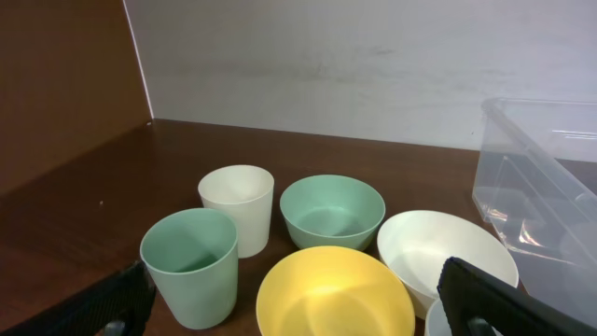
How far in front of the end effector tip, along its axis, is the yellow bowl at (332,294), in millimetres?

135 mm

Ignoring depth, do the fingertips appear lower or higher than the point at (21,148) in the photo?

lower

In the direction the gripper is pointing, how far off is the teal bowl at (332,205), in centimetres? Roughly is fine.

28 cm

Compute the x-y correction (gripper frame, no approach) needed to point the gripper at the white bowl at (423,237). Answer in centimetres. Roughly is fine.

right: 14 cm / down: 15 cm

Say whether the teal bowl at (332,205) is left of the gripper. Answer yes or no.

no

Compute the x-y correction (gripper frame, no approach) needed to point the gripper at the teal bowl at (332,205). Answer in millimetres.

right: 44 mm / down: 152 mm

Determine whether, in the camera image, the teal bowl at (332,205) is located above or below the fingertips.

above

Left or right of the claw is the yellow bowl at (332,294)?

right

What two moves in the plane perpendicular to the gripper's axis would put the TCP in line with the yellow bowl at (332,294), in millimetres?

right: 32 mm / down: 161 mm

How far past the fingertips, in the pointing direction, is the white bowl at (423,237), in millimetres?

202 mm

